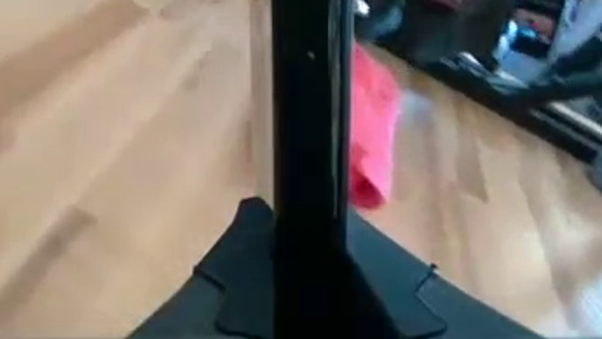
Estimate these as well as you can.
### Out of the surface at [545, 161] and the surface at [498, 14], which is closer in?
The surface at [498, 14] sits closer.

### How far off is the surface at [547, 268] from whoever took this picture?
I'd estimate 44.6 centimeters.

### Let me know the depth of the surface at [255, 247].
Looks like 8.2 centimeters.

